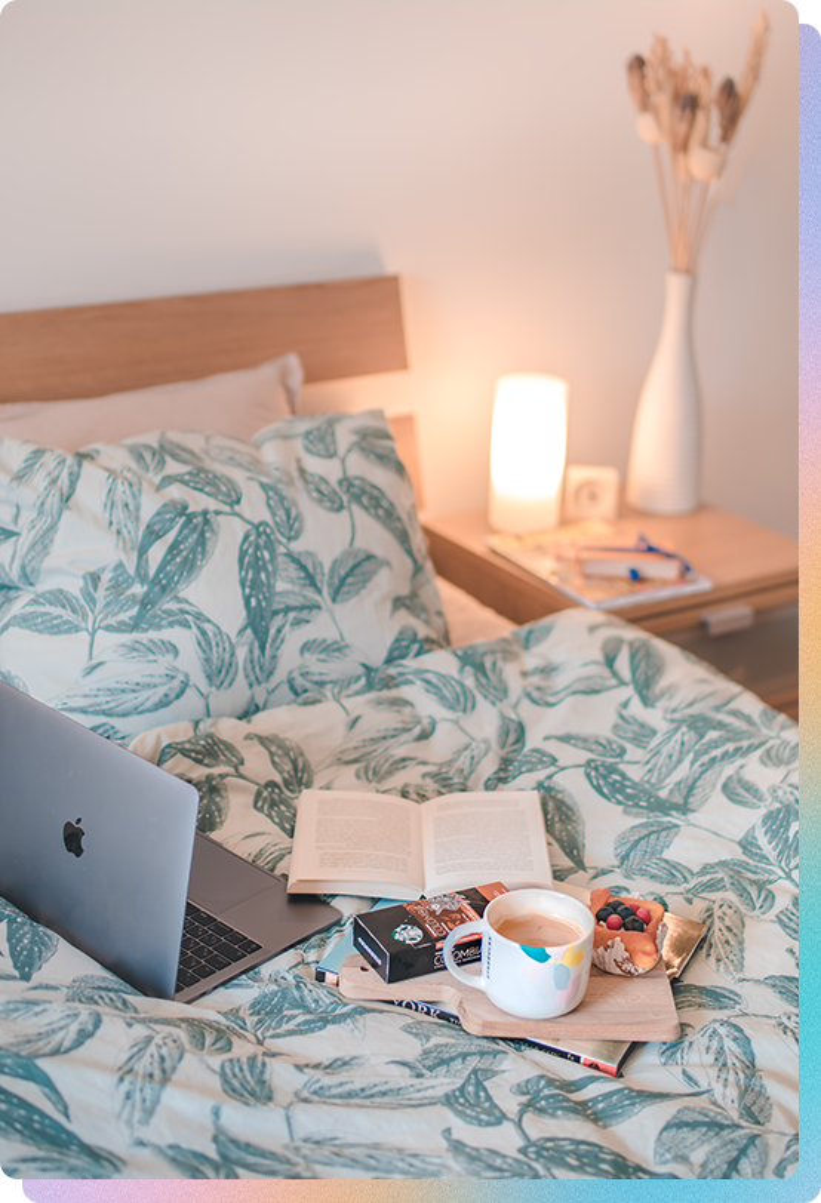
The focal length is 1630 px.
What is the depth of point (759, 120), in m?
2.63
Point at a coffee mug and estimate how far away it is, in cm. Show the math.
Position in the image: (529, 953)
Opposite edges: (443, 956), (592, 950)
Apparent size = sqrt((592 - 443)^2 + (956 - 950)^2) = 149 px
Physical size: about 11.3 cm
Distance from the camera = focal length * physical size / apparent size = 1630 * 11.3 / 149 = 123.6 cm
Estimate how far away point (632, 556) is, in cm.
226.5
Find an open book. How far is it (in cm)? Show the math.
Position in the image: (418, 843)
Opposite edges: (294, 846), (546, 840)
Apparent size = sqrt((546 - 294)^2 + (846 - 840)^2) = 252 px
Physical size: about 22.6 cm
Distance from the camera = focal length * physical size / apparent size = 1630 * 22.6 / 252 = 146.2 cm
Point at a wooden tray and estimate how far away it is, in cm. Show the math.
Position in the image: (586, 1021)
Opposite edges: (340, 988), (677, 1018)
Apparent size = sqrt((677 - 340)^2 + (1018 - 988)^2) = 338 px
Physical size: about 26.0 cm
Distance from the camera = focal length * physical size / apparent size = 1630 * 26.0 / 338 = 125.4 cm
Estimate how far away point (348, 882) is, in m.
1.41
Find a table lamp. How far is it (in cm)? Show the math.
Position in the image: (528, 452)
Opposite edges: (520, 532), (534, 372)
Apparent size = sqrt((534 - 520)^2 + (532 - 372)^2) = 161 px
Physical size: about 23.6 cm
Distance from the camera = focal length * physical size / apparent size = 1630 * 23.6 / 161 = 238.9 cm
